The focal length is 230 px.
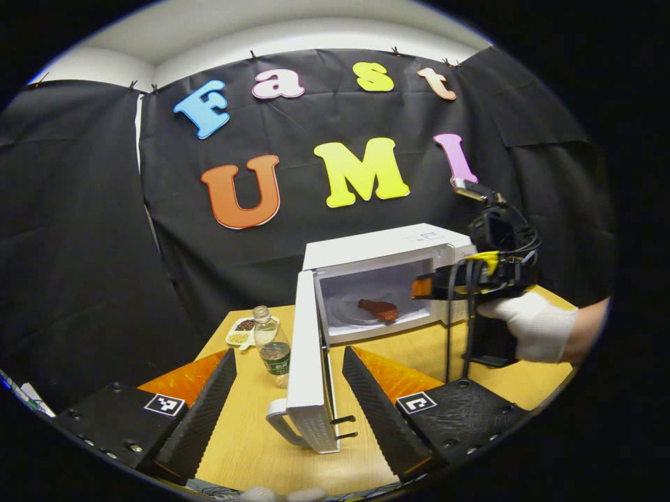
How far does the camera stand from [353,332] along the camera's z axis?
48.8cm

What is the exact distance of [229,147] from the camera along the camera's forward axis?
67.9 centimetres

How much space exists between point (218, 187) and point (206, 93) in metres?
0.519

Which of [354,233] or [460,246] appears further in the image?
[354,233]

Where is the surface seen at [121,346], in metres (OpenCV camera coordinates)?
(-0.677, 0.367, 0.408)

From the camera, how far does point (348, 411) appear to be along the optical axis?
0.293 m

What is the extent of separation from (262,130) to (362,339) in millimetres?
853

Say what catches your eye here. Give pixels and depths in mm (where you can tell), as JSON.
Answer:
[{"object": "handle", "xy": [282, 427]}, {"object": "plastic bottle", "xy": [272, 347], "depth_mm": 335}]

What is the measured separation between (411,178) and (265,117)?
63.2cm

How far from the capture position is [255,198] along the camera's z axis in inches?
28.88

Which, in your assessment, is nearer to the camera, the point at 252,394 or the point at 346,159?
the point at 252,394

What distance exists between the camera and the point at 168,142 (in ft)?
1.953

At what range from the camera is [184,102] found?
57.1cm

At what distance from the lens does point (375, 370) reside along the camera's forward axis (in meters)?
0.110

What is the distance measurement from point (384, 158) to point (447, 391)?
2.896ft

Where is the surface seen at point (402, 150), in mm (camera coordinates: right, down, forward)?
(292, -455, 799)

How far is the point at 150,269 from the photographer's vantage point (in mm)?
586
